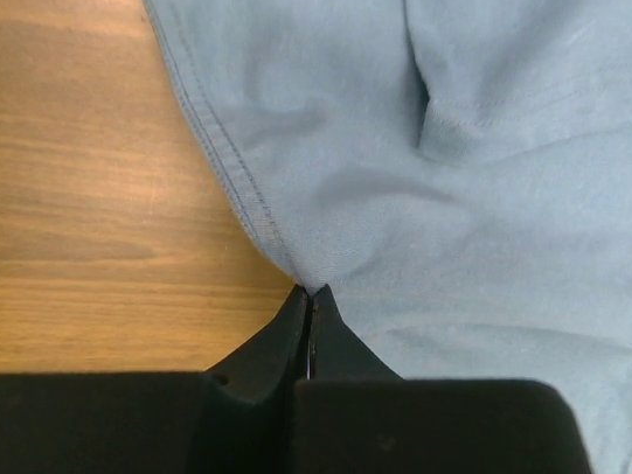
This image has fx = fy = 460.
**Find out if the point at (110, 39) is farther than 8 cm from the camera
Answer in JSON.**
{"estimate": true}

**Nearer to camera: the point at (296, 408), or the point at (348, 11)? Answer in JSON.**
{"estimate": "point at (296, 408)"}

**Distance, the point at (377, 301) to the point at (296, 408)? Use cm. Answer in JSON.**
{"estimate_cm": 16.5}

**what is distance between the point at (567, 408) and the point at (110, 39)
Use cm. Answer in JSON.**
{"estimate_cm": 17.1}

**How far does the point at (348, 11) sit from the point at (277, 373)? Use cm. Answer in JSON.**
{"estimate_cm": 12.8}

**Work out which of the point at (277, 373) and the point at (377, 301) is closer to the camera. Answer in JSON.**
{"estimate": "point at (277, 373)"}

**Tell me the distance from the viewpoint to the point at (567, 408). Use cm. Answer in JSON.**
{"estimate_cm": 3.3}

